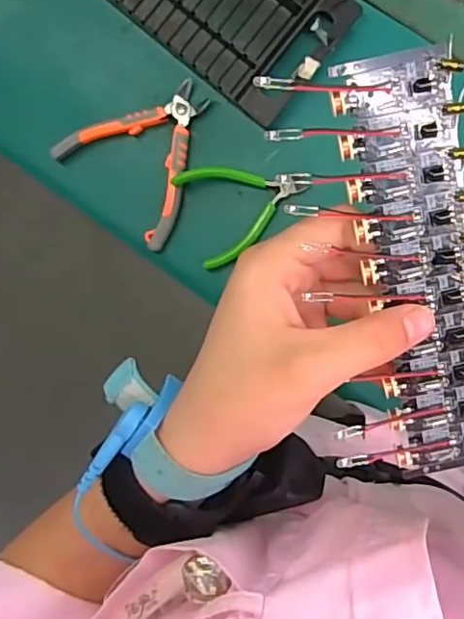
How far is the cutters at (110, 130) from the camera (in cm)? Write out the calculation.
Edges: (189, 79), (154, 251)
Physical size ≈ 16.2 cm
Apparent size = √((189 − 154)² + (251 − 79)²) = 176 px
Focal length ≈ 580 px
Depth = focal length × physical size / apparent size = 580 × 16.2 / 176 = 53.4 cm
